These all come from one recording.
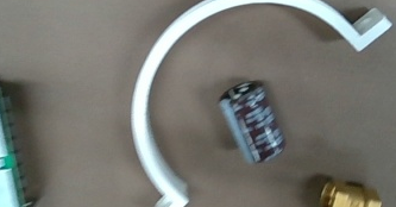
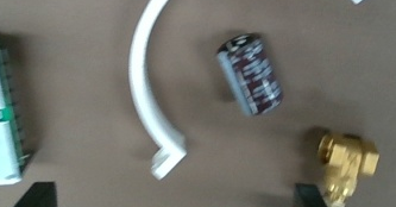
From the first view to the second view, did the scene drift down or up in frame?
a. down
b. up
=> b
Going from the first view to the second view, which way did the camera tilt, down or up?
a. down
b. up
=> a
